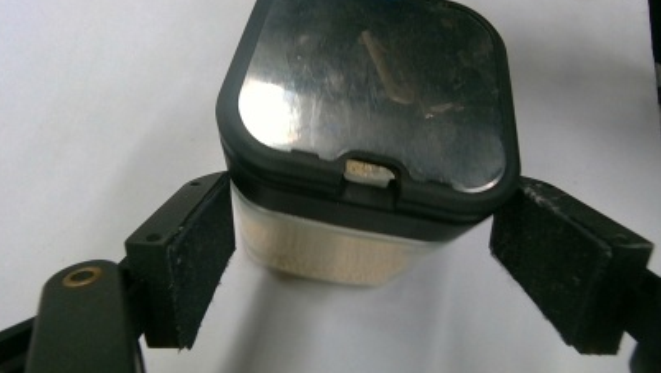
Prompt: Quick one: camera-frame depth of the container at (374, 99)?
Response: I'd estimate 85 millimetres.

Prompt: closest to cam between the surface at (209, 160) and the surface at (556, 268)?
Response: the surface at (556, 268)

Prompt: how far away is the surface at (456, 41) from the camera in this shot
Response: Roughly 90 millimetres.

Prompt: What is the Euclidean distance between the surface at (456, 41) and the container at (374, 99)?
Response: About 27 millimetres, straight-line.

